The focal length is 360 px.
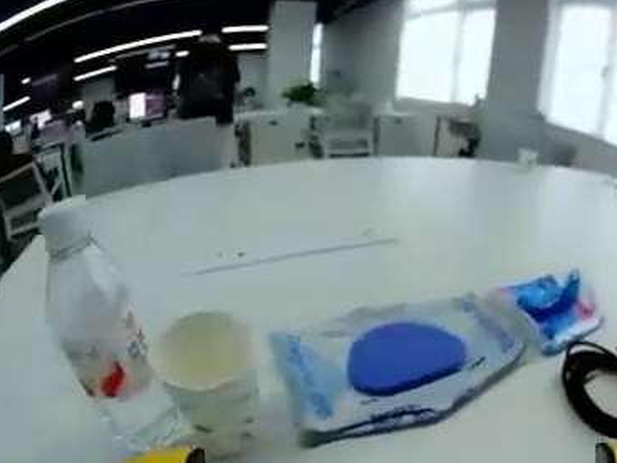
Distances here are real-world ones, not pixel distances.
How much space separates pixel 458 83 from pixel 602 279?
11.077 ft

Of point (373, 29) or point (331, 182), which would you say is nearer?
point (331, 182)

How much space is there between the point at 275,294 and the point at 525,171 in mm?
1092

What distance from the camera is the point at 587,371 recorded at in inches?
9.21

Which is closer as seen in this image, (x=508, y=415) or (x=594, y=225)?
(x=508, y=415)

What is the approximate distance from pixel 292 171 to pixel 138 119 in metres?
2.752

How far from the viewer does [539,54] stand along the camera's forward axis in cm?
213.6

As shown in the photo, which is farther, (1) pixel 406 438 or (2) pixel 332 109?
(2) pixel 332 109

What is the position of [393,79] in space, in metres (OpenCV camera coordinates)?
(0.995, -2.035, 4.315)

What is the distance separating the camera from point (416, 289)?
0.396 m

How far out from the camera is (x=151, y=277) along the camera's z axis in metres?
0.452

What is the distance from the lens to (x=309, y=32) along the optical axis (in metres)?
5.127

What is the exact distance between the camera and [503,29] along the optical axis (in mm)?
2423

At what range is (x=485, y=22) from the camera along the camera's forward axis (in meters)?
2.668

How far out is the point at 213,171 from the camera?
100.9 centimetres

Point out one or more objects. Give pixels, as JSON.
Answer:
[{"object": "paper cup", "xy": [210, 376]}, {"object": "water bottle", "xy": [94, 326]}]

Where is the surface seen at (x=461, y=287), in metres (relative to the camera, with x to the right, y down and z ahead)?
(0.183, 0.065, 0.395)

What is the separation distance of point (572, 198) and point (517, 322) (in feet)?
2.610
